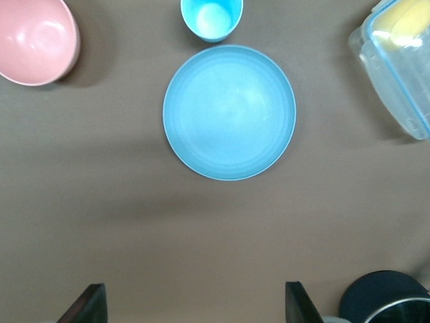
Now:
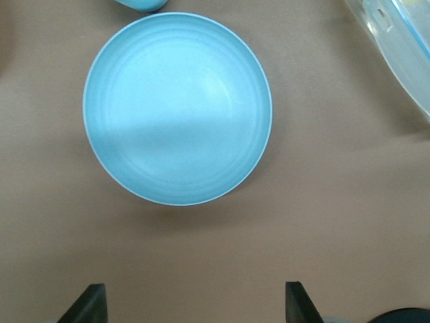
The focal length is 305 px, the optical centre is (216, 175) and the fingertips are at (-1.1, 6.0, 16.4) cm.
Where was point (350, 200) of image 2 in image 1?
[345, 186]
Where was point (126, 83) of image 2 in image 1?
[193, 92]
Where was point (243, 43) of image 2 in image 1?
[278, 68]
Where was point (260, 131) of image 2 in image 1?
[285, 131]
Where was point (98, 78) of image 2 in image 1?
[174, 87]
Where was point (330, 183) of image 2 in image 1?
[332, 172]
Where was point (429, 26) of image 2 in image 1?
[403, 68]
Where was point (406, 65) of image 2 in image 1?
[387, 91]
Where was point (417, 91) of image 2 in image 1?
[394, 109]
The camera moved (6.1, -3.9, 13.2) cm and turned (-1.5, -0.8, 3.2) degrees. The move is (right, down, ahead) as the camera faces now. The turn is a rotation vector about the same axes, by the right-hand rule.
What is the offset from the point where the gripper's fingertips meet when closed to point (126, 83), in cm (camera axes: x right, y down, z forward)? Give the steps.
Same point in image 1: (193, 92)
Lens distortion: small
Without the rotation = (193, 92) rotated by (1.5, 0.8, -3.2) degrees = (192, 85)
Shift in x = 192 - 126 = 66 px
Pixels from centre = 192 - 216 = -24 px
Depth = (focal length * move right - pixels from centre * move ahead) / shift = (305 * 6.1 - (-24) * 13.2) / 66 = (1860.5 - (-316.8)) / 66 = 2177.3 / 66 = 33.0 cm
Right of the camera = (x - centre x) * depth / focal length = (126 - 216) * 33.0 / 305 = -9.7 cm
Down from the camera = (y - centre y) * depth / focal length = (83 - 175) * 33.0 / 305 = -10.0 cm
From the fingertips = (right, down, depth) - fingertips = (-9.7, -10.0, 33.0) - (-1.1, 6.0, 16.4) = (-8.6, -16.0, 16.6) cm
Between the fingers? no
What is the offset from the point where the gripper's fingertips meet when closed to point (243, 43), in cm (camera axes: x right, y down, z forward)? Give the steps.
Same point in image 1: (278, 68)
Lens distortion: small
Without the rotation = (278, 68) rotated by (1.5, 0.8, -3.2) degrees = (277, 55)
Shift in x = 277 - 243 = 34 px
Pixels from centre = 277 - 216 = 61 px
Depth = (focal length * move right - pixels from centre * move ahead) / shift = (305 * 6.1 - 61 * 13.2) / 34 = (1860.5 - 805.2) / 34 = 1055.3 / 34 = 31.0 cm
Right of the camera = (x - centre x) * depth / focal length = (243 - 216) * 31.0 / 305 = 2.7 cm
Down from the camera = (y - centre y) * depth / focal length = (43 - 175) * 31.0 / 305 = -13.4 cm
From the fingertips = (right, down, depth) - fingertips = (2.7, -13.4, 31.0) - (-1.1, 6.0, 16.4) = (3.8, -19.4, 14.6) cm
Between the fingers? no
